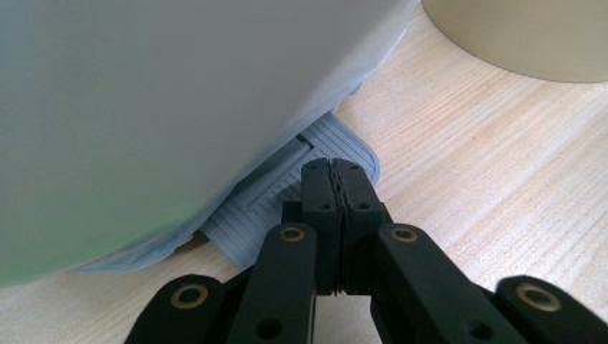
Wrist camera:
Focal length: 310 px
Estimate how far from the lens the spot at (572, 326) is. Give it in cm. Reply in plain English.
The spot at (572, 326) has a depth from the camera of 4.8cm.
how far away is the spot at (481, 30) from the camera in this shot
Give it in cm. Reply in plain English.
The camera is separated from the spot at (481, 30) by 16.9cm.
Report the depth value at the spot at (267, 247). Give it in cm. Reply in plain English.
The camera sees the spot at (267, 247) at a depth of 6.7cm.
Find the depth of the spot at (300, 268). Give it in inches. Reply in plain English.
The spot at (300, 268) sits 2.4in from the camera.
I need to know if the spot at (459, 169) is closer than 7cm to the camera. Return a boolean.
false
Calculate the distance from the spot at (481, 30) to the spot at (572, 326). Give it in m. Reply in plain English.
The direct distance between the spot at (481, 30) and the spot at (572, 326) works out to 0.167m.
